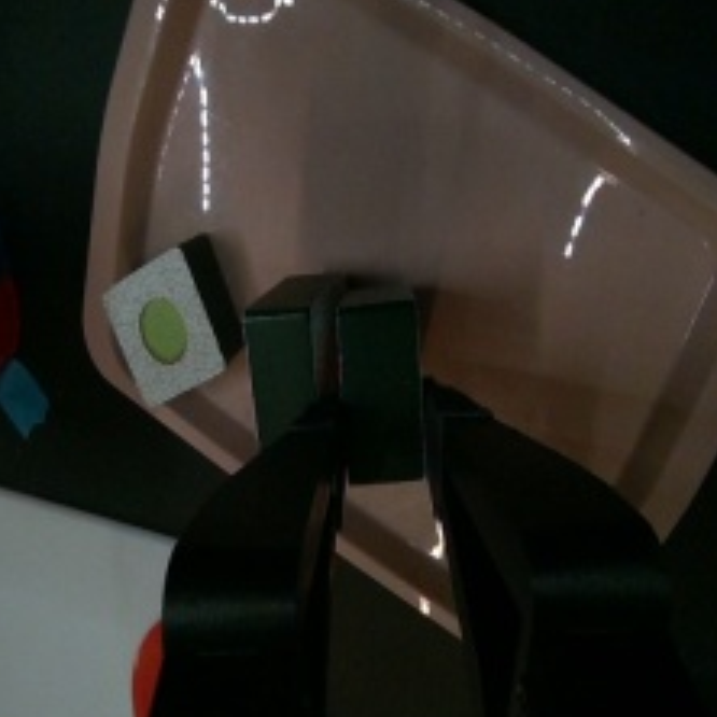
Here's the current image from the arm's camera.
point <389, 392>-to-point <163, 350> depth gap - 2.1 inches
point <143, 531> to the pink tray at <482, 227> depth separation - 2.6 inches
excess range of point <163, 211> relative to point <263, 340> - 2.1 inches
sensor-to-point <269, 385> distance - 5.4 inches
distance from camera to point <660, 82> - 5.7 inches
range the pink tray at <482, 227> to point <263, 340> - 3.1 inches
